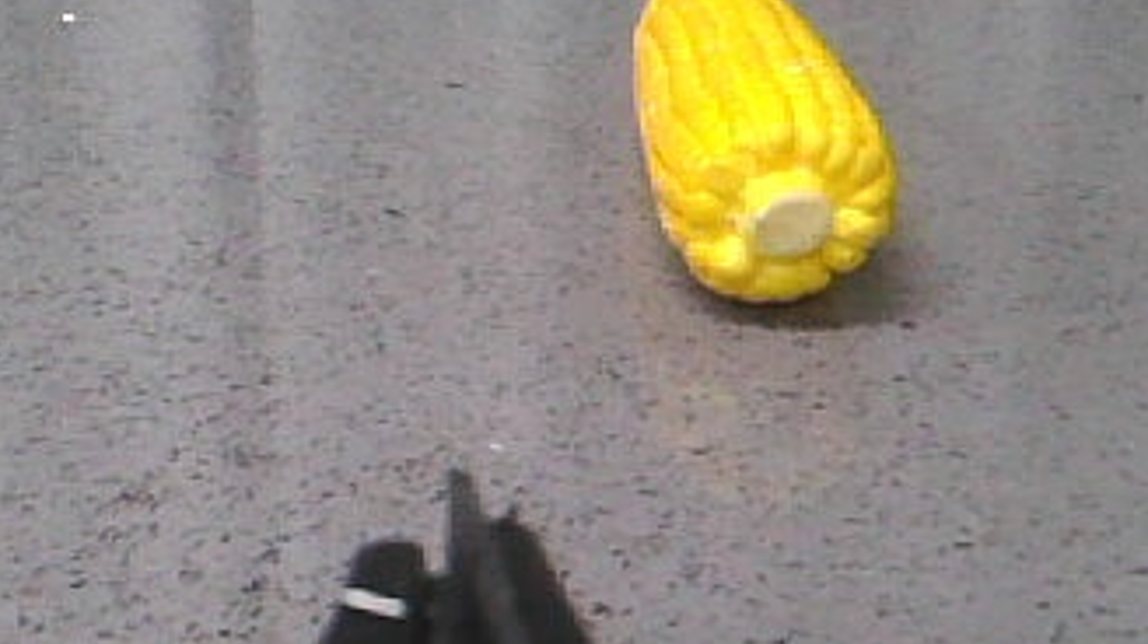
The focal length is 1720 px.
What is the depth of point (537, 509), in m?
0.303
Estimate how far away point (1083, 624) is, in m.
0.273
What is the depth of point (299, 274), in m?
0.389
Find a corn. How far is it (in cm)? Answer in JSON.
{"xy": [764, 145], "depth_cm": 35.4}
